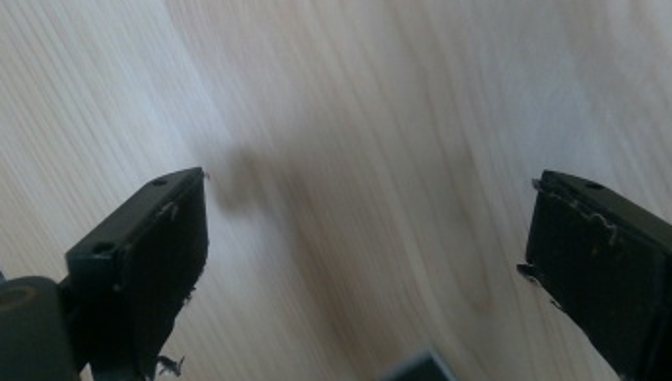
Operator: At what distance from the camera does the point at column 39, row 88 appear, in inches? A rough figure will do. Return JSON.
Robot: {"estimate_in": 4}
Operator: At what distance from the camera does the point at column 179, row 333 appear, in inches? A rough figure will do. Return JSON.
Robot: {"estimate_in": 5}
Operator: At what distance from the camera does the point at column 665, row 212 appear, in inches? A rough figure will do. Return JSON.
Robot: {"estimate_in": 5}
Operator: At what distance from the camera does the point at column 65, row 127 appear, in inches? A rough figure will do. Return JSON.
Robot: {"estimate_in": 4}
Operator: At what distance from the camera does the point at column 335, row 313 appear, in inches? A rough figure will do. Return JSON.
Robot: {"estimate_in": 5}
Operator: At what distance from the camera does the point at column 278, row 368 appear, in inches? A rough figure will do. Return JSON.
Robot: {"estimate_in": 5}
